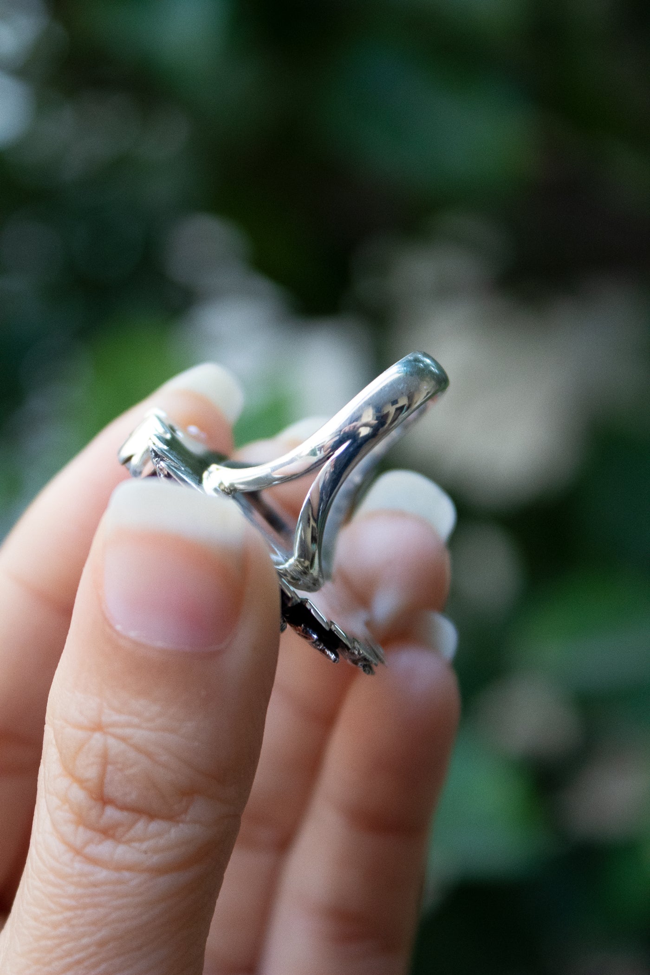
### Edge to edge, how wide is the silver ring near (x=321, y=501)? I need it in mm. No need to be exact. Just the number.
21

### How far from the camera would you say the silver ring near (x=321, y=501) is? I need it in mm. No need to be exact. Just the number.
108

